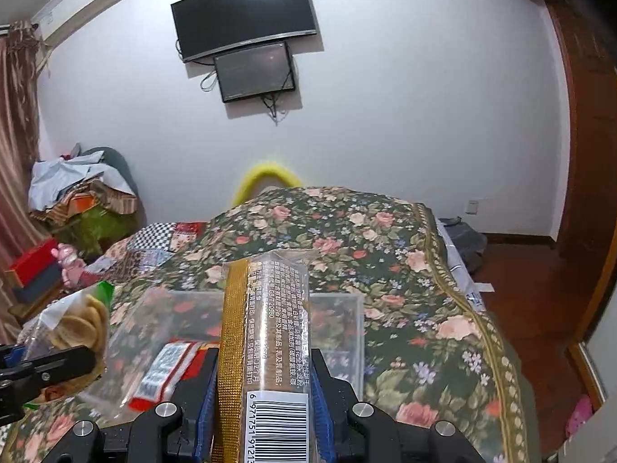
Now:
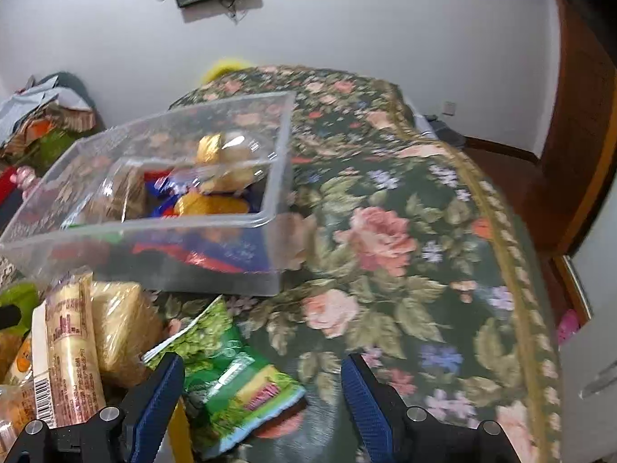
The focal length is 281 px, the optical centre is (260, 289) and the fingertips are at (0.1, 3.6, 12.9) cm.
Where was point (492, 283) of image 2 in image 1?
[494, 452]
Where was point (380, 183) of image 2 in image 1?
[422, 377]
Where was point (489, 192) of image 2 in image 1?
[507, 367]
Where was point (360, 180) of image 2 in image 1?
[406, 374]
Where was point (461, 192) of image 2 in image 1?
[484, 376]
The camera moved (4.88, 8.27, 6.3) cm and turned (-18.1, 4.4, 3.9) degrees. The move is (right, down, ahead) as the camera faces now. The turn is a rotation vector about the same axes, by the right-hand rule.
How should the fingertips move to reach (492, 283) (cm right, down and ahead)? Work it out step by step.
In image 1: (494, 452)
Lens distortion: too large to triangulate
Depth by eye ≈ 14.4 cm
Right of the camera ≈ 16.0 cm
Down from the camera ≈ -0.4 cm
From the fingertips = (right, down, depth) - fingertips = (16.0, -0.4, 14.4) - (0.1, 3.6, 12.9) = (15.9, -4.0, 1.5) cm
Between the fingers? no
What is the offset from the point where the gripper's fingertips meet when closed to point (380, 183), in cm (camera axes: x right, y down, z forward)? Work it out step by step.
In image 1: (422, 377)
Lens distortion: too large to triangulate
Depth by eye ≈ 19.8 cm
Right of the camera ≈ 9.6 cm
Down from the camera ≈ -8.5 cm
From the fingertips = (right, down, depth) - fingertips = (9.6, -8.5, 19.8) - (0.1, 3.6, 12.9) = (9.5, -12.1, 6.9) cm
Between the fingers? no
